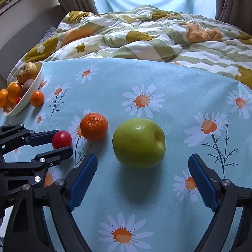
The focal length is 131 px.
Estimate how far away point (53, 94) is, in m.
0.24
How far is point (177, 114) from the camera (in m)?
0.17
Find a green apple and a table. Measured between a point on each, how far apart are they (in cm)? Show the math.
Green apple: pixel (139, 143), depth ≈ 10.8 cm
Table: pixel (184, 86), depth ≈ 18.8 cm
Difference across the image ≈ 9.8 cm
Depth difference = 18.8 - 10.8 = 8.0 cm
Distance = √(difference across the image² + depth difference²) = √(9.8² + 8.0²) = 12.7 cm
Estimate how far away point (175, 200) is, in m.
0.12
